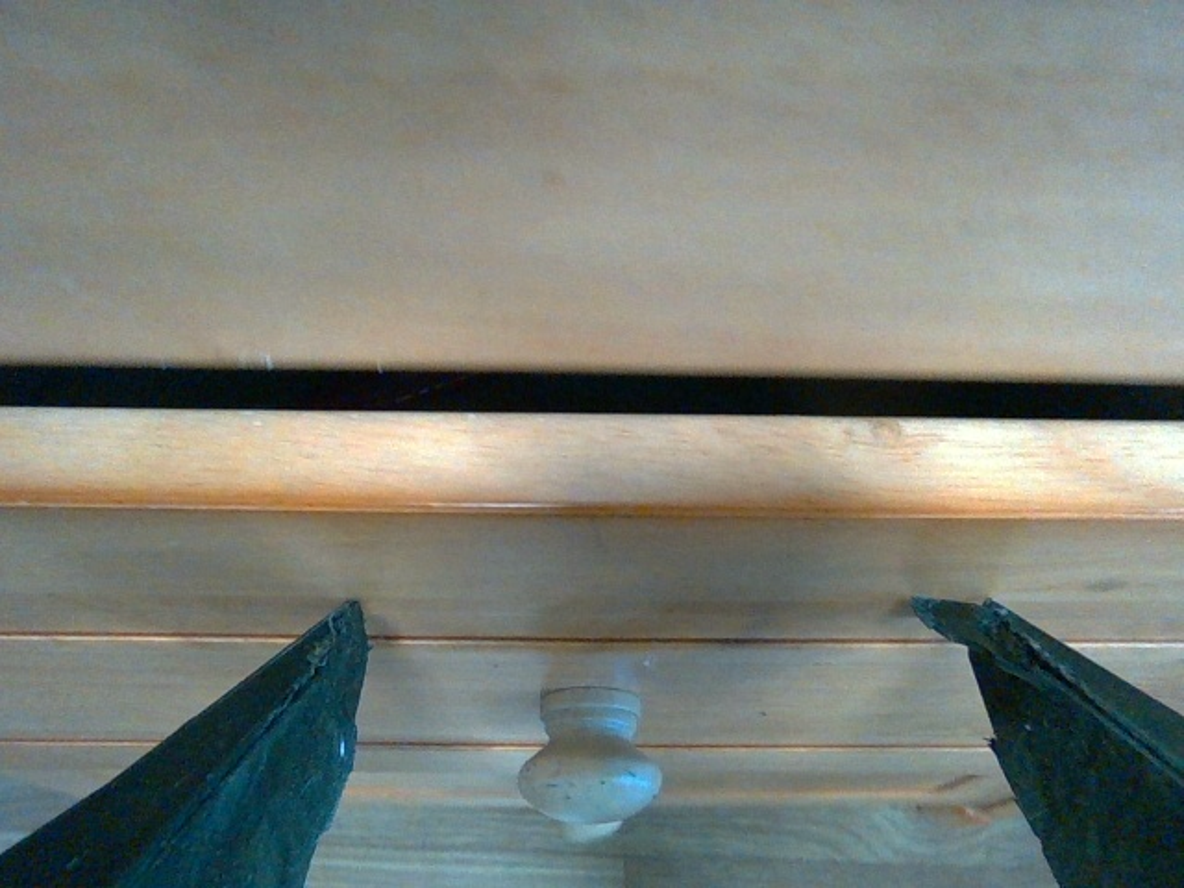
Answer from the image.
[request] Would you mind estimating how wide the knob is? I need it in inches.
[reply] 0.7
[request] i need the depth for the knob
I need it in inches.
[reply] 4.2
